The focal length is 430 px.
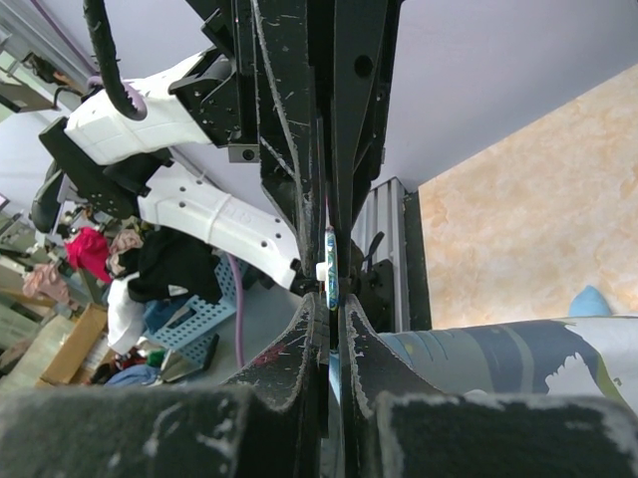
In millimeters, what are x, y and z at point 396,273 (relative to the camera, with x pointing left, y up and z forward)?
(-110, -49, 605)

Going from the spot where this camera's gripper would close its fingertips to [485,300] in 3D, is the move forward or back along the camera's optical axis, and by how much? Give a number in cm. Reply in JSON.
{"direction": "forward", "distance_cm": 32.9}

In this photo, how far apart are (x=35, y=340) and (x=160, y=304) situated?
4.804 m

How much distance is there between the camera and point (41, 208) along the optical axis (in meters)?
0.709

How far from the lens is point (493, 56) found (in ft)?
2.035

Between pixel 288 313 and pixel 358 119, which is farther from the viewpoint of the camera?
pixel 288 313

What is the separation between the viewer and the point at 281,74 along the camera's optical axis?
156 millimetres

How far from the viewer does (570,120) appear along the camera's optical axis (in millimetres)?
566

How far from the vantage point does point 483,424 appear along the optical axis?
0.031 metres

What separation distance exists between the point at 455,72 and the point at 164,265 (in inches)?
22.45

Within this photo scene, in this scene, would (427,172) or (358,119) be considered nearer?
(358,119)

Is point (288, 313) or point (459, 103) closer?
point (459, 103)

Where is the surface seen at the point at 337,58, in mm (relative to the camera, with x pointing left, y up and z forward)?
(-7, 64, 151)

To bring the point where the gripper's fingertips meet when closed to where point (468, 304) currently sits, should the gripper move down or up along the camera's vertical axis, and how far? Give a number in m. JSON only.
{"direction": "down", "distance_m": 0.055}

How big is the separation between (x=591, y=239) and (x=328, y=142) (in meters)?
0.396

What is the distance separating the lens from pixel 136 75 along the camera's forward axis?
71.5 cm

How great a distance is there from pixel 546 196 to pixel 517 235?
0.206 ft

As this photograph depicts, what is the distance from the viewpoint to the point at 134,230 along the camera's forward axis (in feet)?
2.901

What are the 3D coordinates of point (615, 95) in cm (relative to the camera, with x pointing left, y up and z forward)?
(-39.0, 19.0, 53.9)

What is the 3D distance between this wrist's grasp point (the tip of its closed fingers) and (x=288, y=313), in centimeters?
60.2

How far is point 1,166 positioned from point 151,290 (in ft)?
10.406

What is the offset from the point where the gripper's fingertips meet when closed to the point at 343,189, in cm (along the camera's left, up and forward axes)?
(-0.3, 3.9, 0.4)

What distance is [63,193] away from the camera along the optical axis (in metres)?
0.699

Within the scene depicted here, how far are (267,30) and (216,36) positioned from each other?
13.8 centimetres

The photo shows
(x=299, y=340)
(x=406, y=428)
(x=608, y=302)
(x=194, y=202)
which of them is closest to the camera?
(x=406, y=428)

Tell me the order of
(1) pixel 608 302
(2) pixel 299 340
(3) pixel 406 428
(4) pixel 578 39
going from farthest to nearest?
(4) pixel 578 39
(1) pixel 608 302
(2) pixel 299 340
(3) pixel 406 428

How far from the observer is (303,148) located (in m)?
0.153
